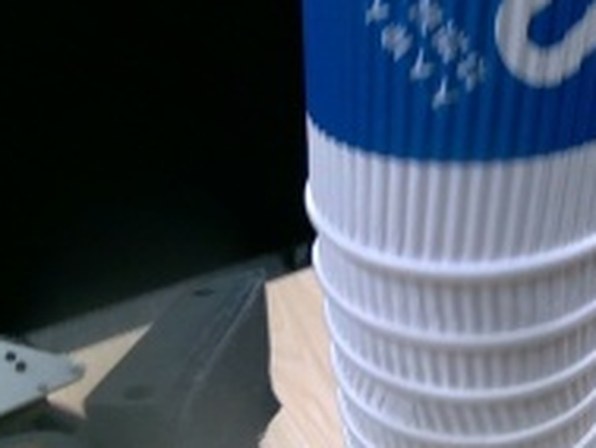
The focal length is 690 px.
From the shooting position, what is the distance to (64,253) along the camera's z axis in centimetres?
139.2

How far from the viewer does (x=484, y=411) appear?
0.479 ft

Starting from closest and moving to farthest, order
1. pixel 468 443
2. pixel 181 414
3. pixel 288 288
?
pixel 181 414
pixel 468 443
pixel 288 288

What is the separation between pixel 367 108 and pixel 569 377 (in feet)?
0.24

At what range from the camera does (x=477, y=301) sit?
0.13 meters

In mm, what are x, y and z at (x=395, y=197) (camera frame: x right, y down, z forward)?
(19, -5, 130)

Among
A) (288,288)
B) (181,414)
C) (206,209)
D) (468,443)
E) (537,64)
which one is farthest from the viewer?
(206,209)

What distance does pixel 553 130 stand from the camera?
0.387 ft

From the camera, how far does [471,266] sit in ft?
0.42

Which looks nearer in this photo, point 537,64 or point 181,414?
point 181,414

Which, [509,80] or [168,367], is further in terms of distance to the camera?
[509,80]

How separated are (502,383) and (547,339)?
0.01m

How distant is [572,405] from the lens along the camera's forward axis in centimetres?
14.9

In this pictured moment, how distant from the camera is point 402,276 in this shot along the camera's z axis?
0.446 ft

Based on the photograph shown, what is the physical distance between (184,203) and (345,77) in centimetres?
129.0

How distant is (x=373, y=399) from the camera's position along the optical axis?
0.16 metres

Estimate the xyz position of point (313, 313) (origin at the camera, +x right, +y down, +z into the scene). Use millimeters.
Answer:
(16, 77, 594)

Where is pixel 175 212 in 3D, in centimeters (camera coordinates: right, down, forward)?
(-22.9, -1.9, 140.5)

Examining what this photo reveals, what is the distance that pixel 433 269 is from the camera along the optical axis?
131 mm

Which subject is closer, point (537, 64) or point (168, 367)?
point (168, 367)

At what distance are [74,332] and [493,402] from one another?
1.53 m

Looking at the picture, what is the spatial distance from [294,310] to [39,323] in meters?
0.99

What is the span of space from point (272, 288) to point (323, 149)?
1.649 ft
